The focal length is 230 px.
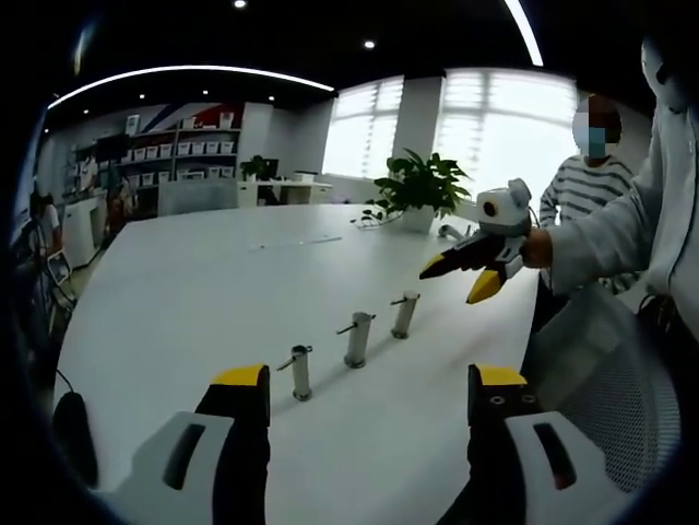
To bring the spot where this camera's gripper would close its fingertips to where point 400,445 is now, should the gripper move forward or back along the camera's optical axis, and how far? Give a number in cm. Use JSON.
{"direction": "forward", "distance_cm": 4.1}

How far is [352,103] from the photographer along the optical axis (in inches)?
138.15

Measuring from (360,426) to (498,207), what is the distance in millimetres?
307

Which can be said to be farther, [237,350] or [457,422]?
[237,350]

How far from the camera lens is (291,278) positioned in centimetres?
41.8

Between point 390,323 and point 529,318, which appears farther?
point 529,318

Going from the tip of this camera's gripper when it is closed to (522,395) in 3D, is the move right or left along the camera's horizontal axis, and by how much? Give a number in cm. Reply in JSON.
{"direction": "right", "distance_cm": 6.2}

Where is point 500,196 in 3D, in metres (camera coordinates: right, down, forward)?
(0.185, -0.096, 0.266)

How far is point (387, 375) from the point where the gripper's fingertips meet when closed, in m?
0.140

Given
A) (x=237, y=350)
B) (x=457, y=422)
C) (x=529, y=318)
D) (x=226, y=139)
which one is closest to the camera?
(x=457, y=422)

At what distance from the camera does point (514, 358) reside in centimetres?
27.9

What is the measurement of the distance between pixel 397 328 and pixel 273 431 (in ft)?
0.678

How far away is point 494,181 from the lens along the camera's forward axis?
2.145 meters

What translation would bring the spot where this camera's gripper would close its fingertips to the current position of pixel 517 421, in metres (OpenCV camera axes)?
(0.049, -0.005, -0.062)

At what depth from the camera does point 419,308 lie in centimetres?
38.8

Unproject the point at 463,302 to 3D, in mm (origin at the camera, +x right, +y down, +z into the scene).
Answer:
(198, 72, 432)

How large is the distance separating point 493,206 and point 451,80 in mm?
3165

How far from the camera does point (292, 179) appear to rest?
4.081 metres

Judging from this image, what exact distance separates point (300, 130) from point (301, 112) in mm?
533

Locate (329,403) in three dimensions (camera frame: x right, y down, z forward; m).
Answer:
(-0.035, 0.131, 0.193)

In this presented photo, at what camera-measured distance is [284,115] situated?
4.547 metres

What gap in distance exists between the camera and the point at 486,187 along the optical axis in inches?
87.62

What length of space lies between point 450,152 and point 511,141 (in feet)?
2.601

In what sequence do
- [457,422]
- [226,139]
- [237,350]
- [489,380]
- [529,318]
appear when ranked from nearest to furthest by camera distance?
[489,380]
[457,422]
[237,350]
[529,318]
[226,139]

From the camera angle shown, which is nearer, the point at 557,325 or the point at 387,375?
the point at 387,375

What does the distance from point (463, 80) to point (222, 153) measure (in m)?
4.706

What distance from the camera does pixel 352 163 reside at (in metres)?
3.724
